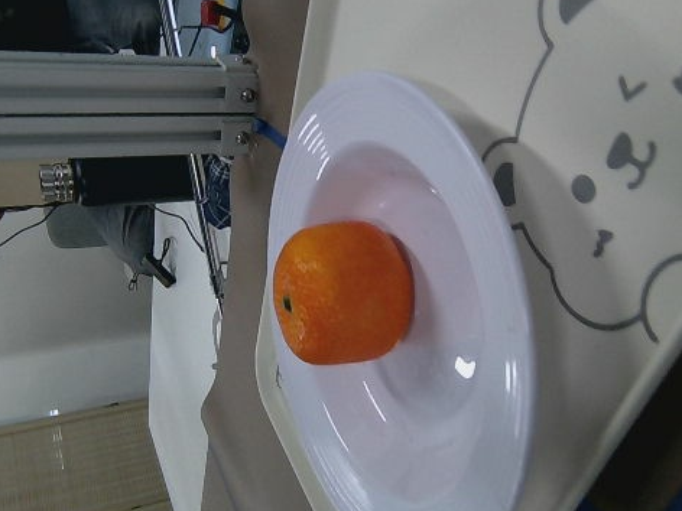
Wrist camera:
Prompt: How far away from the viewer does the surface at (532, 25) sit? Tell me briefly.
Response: Somewhere near 23.7cm.

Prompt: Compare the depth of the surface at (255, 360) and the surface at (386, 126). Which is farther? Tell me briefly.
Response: The surface at (255, 360), by depth.

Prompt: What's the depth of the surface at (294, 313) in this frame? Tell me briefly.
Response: It's 30.8cm away.

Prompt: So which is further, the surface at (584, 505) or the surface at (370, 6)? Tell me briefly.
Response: The surface at (370, 6) is further.

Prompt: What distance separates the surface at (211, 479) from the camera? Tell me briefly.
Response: It's roughly 73.4cm from the lens.

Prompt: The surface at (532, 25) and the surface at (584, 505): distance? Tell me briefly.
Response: approx 17.3cm

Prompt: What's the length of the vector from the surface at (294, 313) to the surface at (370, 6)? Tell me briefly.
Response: Around 15.7cm, point to point.

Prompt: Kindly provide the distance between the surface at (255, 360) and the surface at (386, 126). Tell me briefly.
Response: approx 32.0cm

